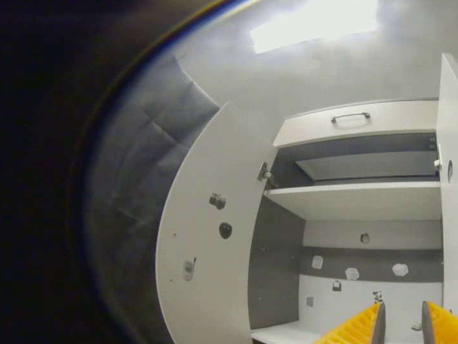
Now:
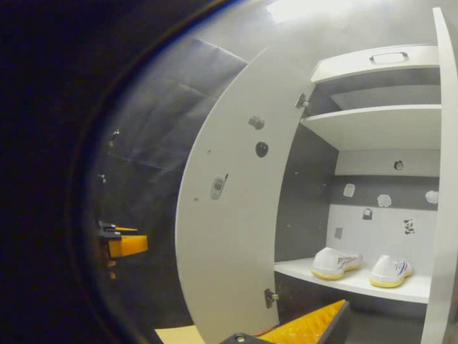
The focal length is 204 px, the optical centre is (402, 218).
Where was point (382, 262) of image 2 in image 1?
hidden
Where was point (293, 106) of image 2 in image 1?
[255, 177]
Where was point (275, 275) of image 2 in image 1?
[253, 341]
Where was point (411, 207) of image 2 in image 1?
[379, 280]
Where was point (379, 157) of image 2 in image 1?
[345, 229]
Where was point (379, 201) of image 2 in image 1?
[347, 274]
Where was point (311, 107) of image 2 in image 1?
[274, 178]
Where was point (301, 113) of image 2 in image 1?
[264, 185]
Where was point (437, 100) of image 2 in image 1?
[402, 166]
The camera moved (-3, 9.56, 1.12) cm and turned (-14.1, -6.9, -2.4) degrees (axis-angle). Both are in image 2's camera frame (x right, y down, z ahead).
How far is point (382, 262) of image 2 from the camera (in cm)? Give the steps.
Match in image 1: hidden, so can't triangulate
Estimated depth ≈ 40.4 cm
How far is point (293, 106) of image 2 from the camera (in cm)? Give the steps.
Match in image 1: (255, 177)
Lens distortion: too large to triangulate
Estimated depth ≈ 39.7 cm
